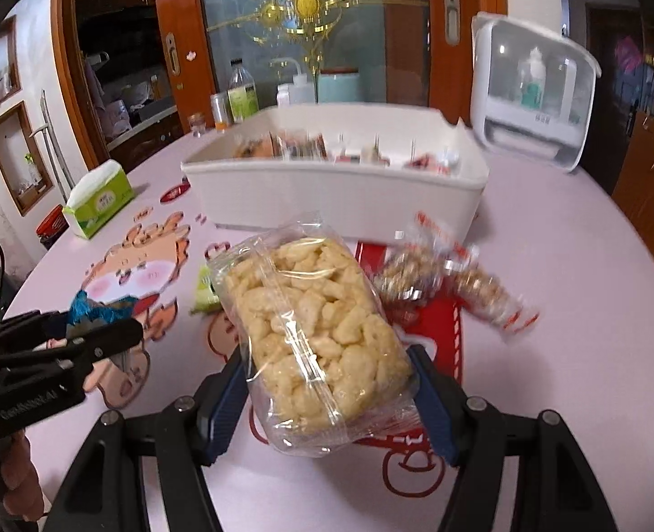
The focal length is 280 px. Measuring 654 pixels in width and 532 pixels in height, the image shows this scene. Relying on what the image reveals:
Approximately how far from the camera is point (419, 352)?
0.10m

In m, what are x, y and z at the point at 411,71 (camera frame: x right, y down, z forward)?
(0.207, -0.486, 0.540)

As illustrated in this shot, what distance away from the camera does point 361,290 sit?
4.25 inches

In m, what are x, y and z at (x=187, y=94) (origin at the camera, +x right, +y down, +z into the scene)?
(-0.448, -0.552, 0.679)

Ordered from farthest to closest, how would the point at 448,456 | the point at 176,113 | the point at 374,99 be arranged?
the point at 176,113
the point at 374,99
the point at 448,456

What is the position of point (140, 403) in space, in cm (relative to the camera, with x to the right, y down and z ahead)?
(-14.9, 10.7, 16.2)

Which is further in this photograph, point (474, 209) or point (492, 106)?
point (492, 106)

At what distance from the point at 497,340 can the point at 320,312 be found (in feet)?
0.53

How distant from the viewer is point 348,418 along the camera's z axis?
0.08 m

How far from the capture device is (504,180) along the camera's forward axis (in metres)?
0.36

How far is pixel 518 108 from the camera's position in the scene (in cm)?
35.5

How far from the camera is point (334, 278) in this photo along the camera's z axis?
11.3 centimetres

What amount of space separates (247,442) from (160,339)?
0.405 feet

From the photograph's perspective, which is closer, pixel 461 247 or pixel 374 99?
pixel 461 247

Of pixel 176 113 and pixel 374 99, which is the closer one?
pixel 374 99

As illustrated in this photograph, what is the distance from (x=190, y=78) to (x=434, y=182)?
0.84 metres

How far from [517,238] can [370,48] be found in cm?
58.1

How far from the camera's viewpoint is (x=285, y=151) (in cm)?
27.3

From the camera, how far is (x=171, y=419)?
0.06 m

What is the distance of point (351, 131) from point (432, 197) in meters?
0.26

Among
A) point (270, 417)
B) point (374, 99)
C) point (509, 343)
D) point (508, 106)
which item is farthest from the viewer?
point (374, 99)

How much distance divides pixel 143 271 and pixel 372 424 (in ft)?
0.98

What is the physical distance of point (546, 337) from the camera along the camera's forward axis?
174 millimetres
